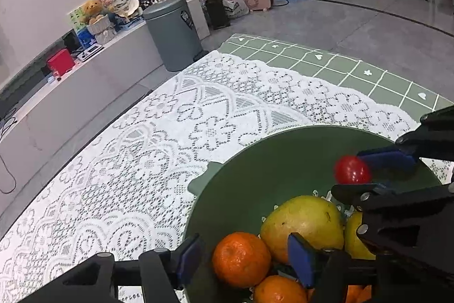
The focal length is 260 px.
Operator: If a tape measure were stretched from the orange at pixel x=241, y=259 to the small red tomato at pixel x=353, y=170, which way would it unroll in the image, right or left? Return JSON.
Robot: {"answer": "right"}
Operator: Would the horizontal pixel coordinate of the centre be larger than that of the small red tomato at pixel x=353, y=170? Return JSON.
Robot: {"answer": "no"}
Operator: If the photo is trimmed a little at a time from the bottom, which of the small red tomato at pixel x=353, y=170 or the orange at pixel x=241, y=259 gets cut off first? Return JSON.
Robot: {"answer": "the orange"}
